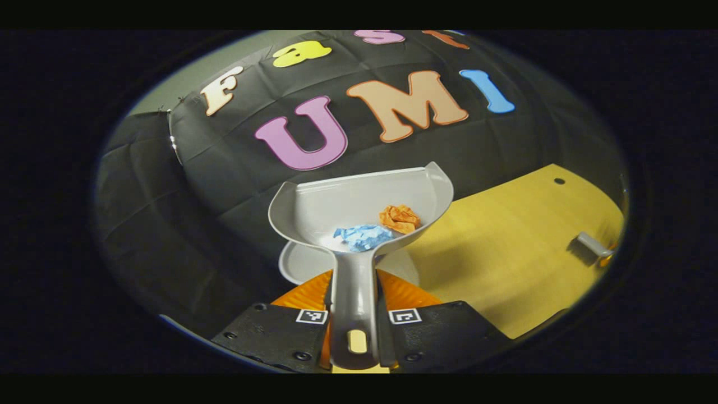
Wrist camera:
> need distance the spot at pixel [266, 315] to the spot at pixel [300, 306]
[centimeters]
about 2.3 centimetres
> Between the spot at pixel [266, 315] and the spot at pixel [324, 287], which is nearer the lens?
the spot at pixel [266, 315]
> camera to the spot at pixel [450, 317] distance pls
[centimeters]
about 5.7 centimetres
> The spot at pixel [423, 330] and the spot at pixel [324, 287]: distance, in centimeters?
about 6.7 centimetres
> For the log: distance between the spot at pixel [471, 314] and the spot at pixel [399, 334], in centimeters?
about 3.7 centimetres
